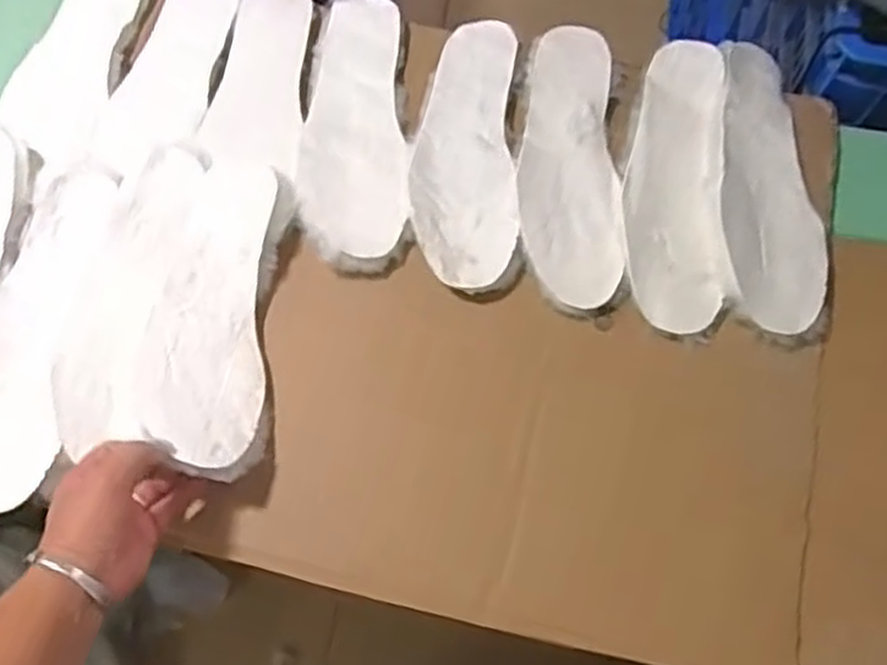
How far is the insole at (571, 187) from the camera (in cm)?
67.8
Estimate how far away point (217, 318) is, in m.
0.599
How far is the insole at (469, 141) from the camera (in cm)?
68.5
